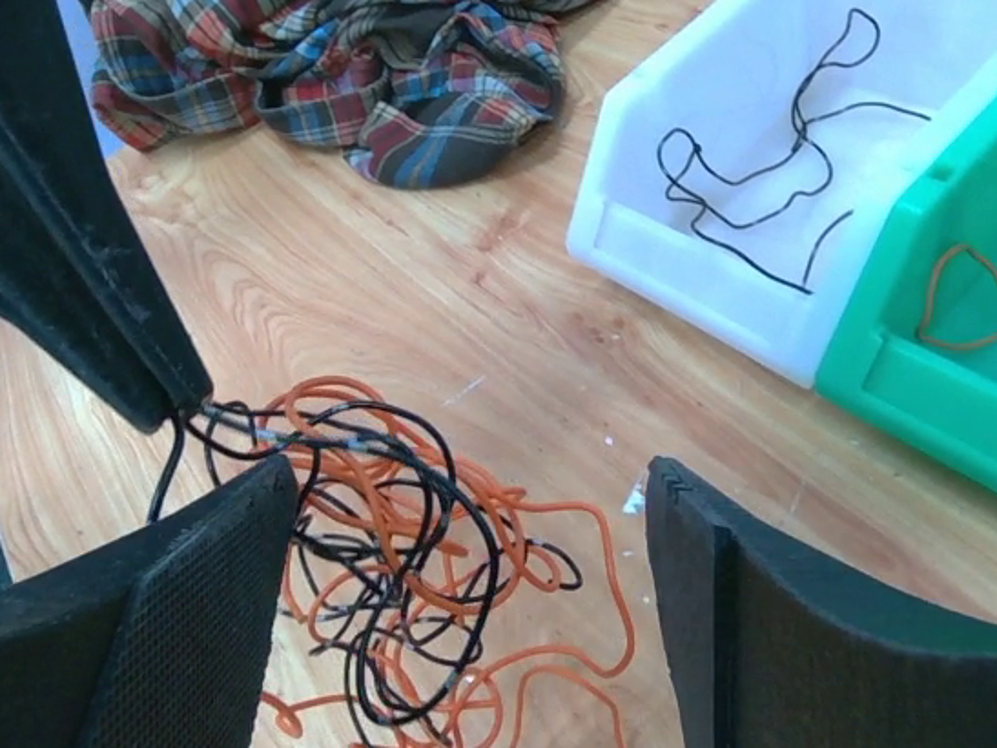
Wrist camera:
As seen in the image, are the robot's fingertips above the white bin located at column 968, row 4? No
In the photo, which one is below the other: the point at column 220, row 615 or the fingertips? The point at column 220, row 615
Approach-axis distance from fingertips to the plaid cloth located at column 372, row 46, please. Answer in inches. Approx. 13.8 inches
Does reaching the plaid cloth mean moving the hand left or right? Left
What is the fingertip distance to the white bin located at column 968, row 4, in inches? Approx. 11.7 inches
